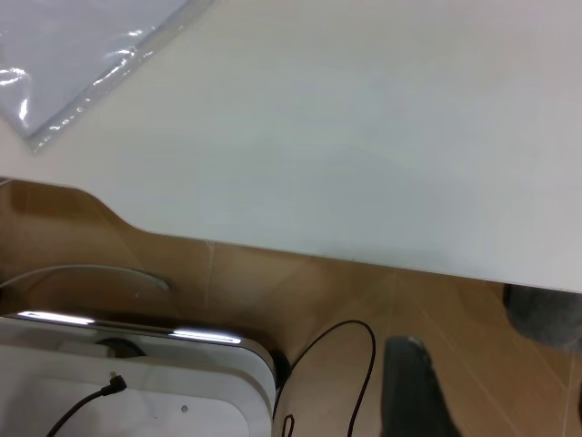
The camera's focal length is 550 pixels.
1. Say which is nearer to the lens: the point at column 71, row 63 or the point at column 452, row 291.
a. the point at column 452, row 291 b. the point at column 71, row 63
b. the point at column 71, row 63
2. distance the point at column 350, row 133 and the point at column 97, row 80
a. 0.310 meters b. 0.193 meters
b. 0.193 meters
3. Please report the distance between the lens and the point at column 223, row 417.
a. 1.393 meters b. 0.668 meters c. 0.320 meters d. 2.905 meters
b. 0.668 meters
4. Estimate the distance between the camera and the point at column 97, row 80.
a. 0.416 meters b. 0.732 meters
a. 0.416 meters
